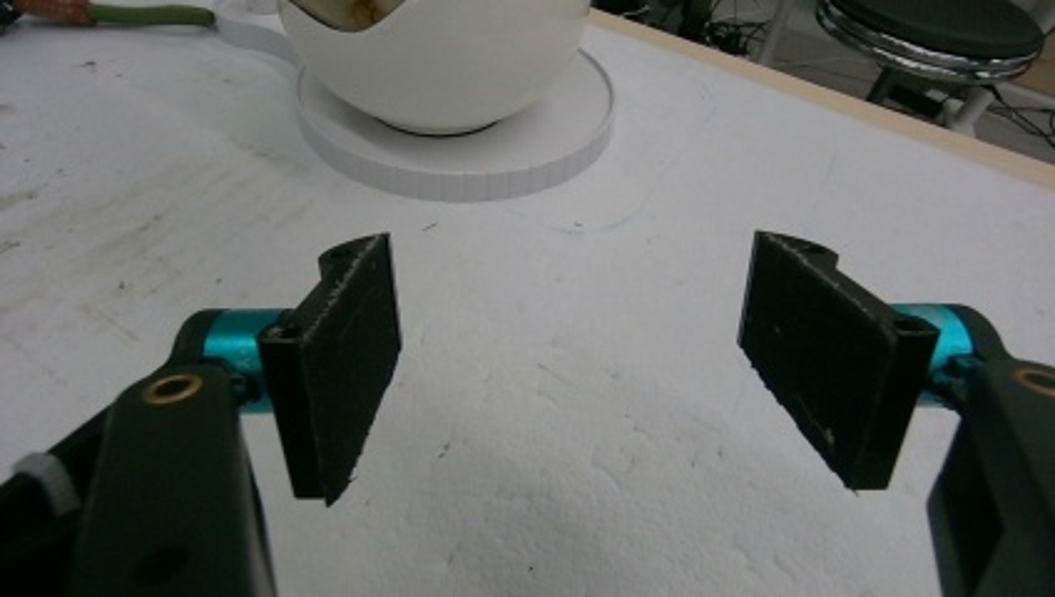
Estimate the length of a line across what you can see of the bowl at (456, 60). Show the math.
Physical size ≈ 10.8 cm
Edge pixels: (307, 67), (566, 67)
Apparent size = 566 − 307 = 259 px
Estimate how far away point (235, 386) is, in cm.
7.6
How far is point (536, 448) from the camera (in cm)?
16.9
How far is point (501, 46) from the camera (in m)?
0.20
